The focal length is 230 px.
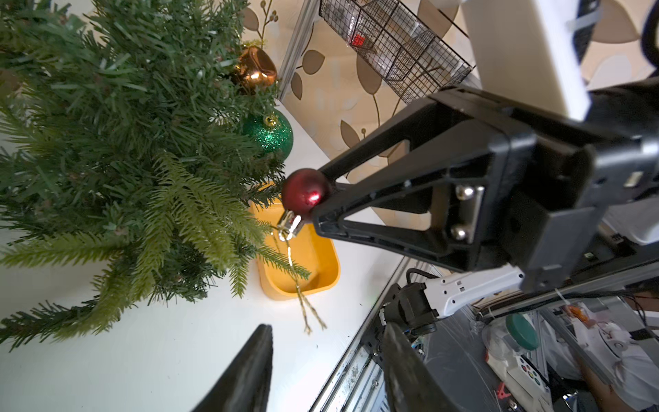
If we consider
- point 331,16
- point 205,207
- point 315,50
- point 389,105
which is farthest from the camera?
point 315,50

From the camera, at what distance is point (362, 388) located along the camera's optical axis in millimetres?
433

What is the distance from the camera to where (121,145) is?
0.184 metres

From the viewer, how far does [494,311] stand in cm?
68.8

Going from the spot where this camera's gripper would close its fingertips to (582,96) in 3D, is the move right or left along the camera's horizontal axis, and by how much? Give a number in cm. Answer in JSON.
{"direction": "right", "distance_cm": 10.0}

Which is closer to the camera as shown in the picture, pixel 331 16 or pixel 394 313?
pixel 394 313

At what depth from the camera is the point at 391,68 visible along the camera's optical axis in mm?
512

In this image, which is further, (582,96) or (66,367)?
(66,367)

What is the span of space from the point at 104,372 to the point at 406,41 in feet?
2.643

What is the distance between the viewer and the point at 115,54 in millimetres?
125

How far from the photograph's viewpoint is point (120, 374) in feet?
0.960

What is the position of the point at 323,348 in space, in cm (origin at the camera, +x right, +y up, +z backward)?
(-1.0, -25.6, -43.8)

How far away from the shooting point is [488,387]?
0.592 m

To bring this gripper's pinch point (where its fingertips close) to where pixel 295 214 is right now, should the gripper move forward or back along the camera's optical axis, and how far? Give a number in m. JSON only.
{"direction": "forward", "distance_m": 0.028}

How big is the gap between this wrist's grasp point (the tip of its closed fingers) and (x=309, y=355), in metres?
0.386

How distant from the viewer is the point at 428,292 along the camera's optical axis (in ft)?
1.487

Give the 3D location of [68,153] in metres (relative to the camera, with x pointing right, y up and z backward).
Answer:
(-0.192, 0.036, -0.169)

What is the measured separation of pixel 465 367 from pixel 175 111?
0.772m

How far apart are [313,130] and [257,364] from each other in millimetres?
861

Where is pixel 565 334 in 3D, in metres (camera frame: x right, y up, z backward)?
(0.986, -0.501, -0.953)

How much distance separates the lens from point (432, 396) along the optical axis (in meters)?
0.061

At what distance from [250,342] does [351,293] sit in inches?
19.28

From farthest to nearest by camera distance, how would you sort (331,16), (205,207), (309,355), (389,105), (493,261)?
1. (389,105)
2. (331,16)
3. (309,355)
4. (205,207)
5. (493,261)

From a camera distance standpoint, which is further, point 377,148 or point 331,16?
point 331,16

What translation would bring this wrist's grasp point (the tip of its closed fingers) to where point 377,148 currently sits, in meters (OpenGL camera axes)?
(0.030, 0.083, -0.045)

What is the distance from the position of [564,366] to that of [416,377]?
5.446 feet

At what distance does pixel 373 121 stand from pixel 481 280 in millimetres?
519
